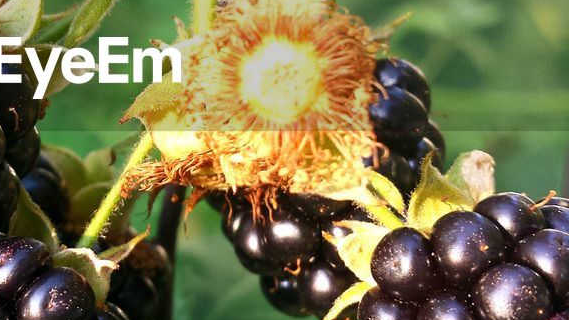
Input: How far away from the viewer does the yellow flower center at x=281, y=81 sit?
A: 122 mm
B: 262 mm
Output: A
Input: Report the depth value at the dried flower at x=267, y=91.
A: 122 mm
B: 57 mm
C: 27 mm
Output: A
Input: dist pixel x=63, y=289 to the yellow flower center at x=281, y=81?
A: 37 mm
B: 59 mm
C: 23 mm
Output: C
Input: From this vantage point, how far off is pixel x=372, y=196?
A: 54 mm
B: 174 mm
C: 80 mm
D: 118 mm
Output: D
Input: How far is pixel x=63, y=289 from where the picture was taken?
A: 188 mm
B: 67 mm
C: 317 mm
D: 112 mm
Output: D
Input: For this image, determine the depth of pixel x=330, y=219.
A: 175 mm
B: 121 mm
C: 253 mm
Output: B
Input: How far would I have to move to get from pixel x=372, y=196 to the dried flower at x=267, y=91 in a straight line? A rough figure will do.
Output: 11 mm
